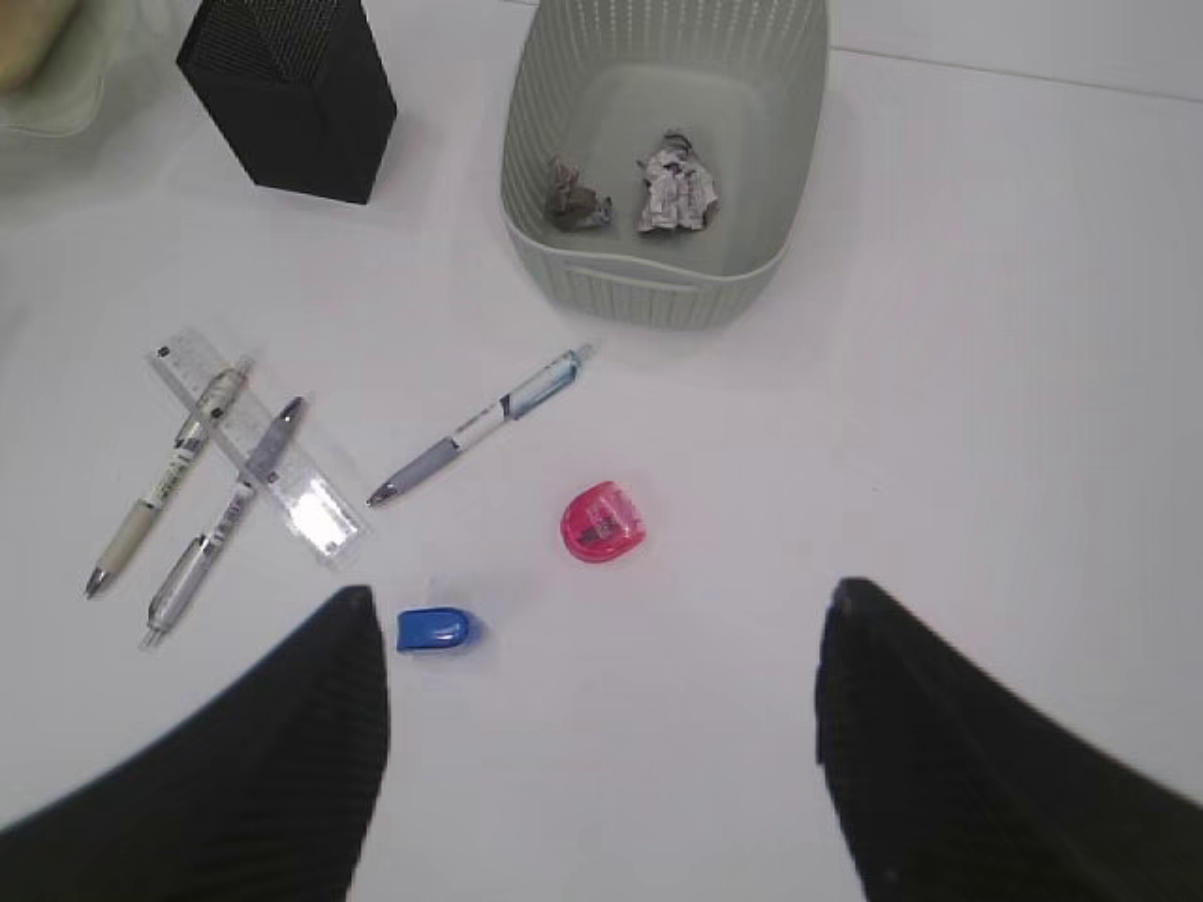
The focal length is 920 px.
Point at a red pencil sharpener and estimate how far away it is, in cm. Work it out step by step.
Pixel: (606, 525)
Endpoints: (564, 542), (634, 507)
Span in the image = √((634 - 564)² + (542 - 507)²) = 78 px
Actual span ≈ 4.1 cm
Depth = focal length · actual span / span in the image = 920 · 4.1 / 78 = 48.4 cm
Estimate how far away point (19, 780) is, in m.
0.46
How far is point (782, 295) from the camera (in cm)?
53.9
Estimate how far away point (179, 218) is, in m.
0.56
